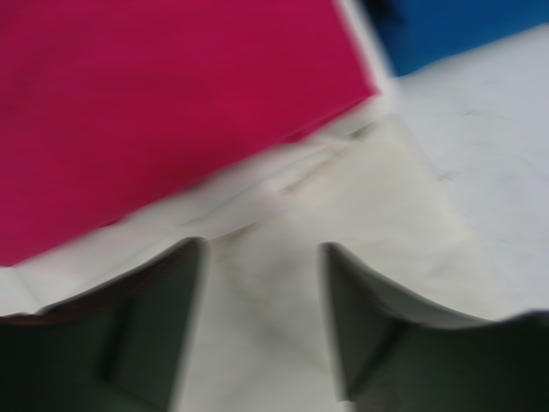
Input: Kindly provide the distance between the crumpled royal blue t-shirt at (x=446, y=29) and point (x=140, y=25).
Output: 13.6 centimeters
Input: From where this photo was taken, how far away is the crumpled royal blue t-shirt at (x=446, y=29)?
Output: 15.6 centimeters
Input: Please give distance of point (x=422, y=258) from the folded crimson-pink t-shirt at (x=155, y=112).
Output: 18.0 centimeters
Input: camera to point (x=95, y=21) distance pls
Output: 12.8 centimeters
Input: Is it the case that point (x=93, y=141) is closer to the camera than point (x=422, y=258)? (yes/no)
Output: yes
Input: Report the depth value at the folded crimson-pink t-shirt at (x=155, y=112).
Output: 13.8 centimeters
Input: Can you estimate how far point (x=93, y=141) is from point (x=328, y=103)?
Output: 10.0 centimeters
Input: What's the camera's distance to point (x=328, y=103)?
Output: 14.2 centimeters
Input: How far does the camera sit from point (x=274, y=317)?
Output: 20.4 centimeters
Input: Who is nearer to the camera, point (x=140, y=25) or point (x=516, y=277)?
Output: point (x=140, y=25)
